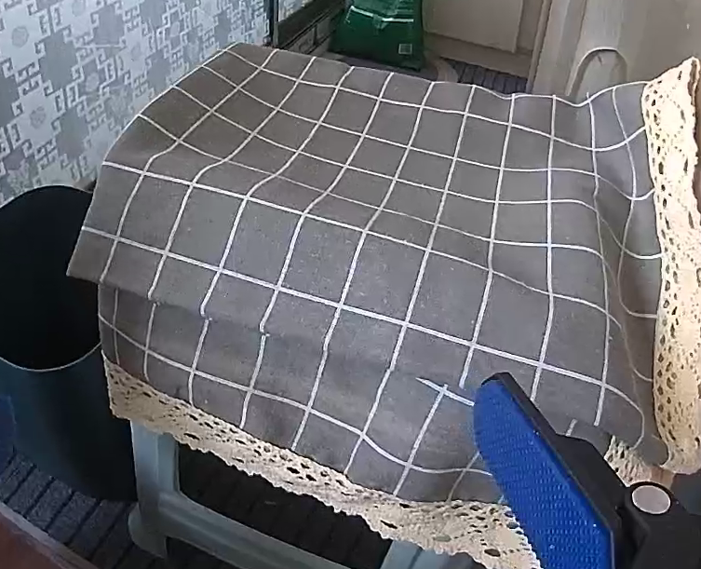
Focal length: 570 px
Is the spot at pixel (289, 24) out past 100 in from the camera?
Nope
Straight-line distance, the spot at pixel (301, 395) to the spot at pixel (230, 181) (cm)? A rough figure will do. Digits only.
12
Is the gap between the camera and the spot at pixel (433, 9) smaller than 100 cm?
Nope
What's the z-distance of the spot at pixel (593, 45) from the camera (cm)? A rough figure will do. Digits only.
64
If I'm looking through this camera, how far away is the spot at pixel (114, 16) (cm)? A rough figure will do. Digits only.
70
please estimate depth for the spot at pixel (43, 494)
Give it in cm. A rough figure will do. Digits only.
59
